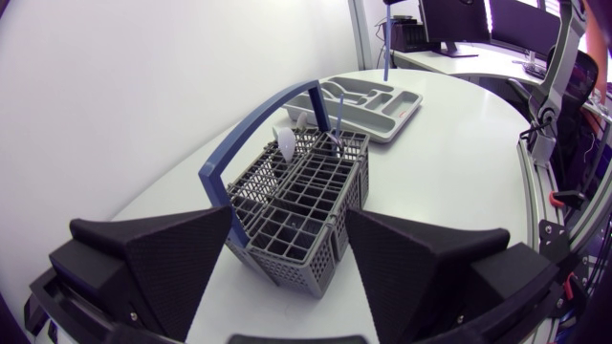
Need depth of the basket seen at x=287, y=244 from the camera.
188 millimetres.

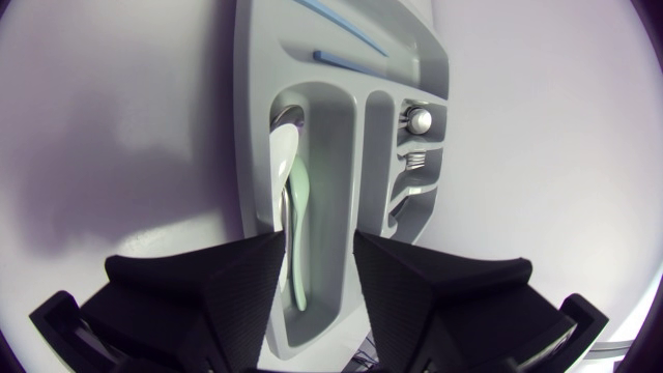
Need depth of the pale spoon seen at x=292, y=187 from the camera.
148 millimetres.

